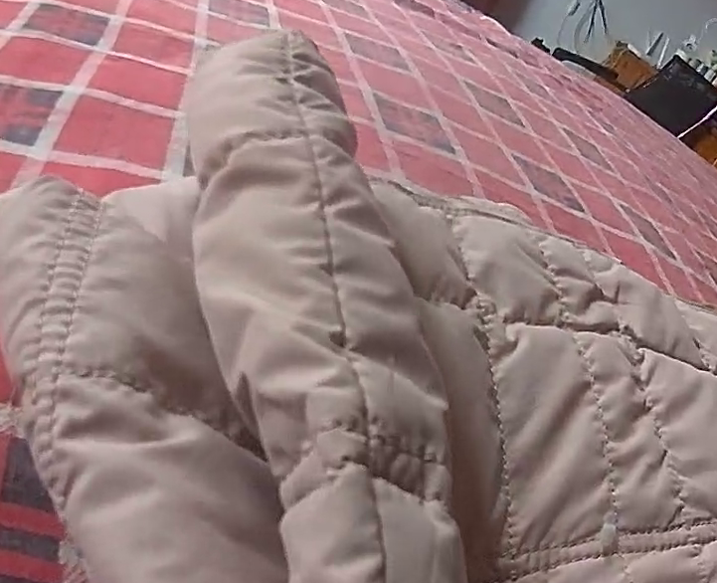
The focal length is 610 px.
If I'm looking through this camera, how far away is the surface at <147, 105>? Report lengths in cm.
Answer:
22.6 cm
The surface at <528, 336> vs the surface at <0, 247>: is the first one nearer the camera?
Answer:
no
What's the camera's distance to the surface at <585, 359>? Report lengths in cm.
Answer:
16.5 cm
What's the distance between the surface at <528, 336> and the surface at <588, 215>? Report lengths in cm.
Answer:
19.9 cm
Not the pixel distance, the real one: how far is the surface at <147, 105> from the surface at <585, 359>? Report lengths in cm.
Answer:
18.4 cm
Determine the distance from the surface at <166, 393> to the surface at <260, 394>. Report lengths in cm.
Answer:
2.0 cm
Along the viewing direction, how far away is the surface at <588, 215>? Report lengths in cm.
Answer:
33.4 cm
